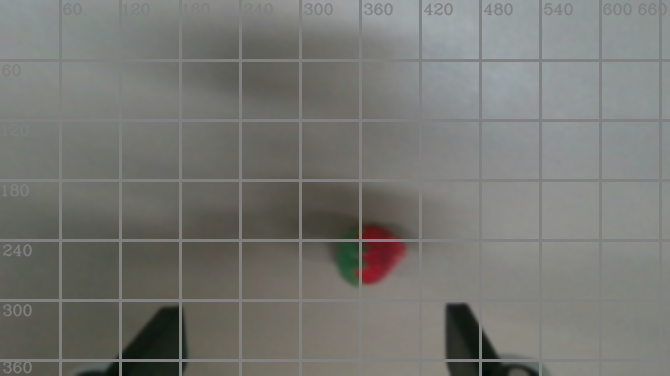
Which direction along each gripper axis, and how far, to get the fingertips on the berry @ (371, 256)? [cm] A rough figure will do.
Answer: right by 2, up by 0, forward by 6
